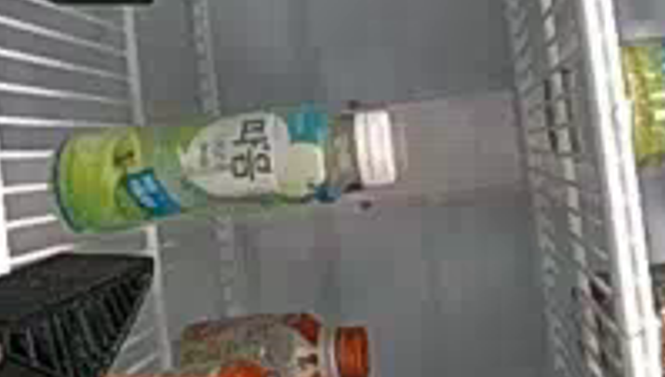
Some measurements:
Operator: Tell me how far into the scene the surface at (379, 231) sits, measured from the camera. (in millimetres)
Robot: About 676 mm.
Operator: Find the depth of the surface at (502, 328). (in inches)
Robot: Looks like 26.0 in.
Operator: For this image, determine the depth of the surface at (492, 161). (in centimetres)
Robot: Its depth is about 63.1 cm.
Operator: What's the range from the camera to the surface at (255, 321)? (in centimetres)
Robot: 52.9 cm.
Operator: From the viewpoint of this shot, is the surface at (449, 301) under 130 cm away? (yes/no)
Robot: Yes
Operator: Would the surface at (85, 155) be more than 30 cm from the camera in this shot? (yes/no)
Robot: Yes
